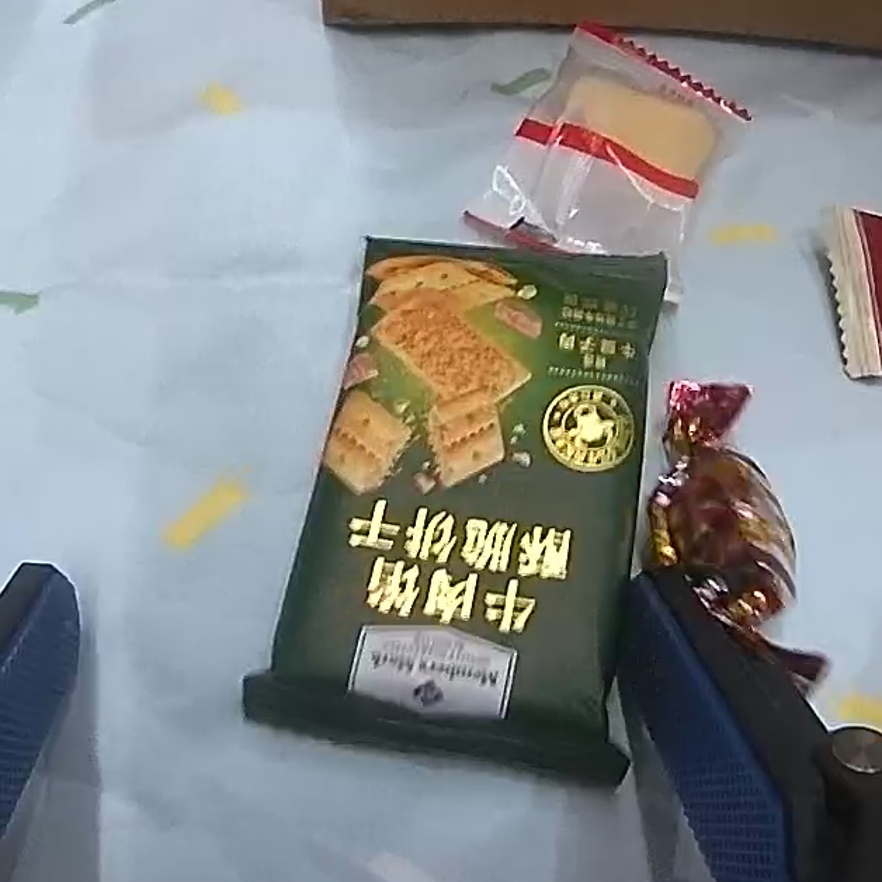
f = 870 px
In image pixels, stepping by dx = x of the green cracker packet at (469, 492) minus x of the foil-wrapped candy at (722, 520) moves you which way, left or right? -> left
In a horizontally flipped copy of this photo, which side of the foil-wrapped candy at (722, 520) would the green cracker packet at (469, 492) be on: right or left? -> right
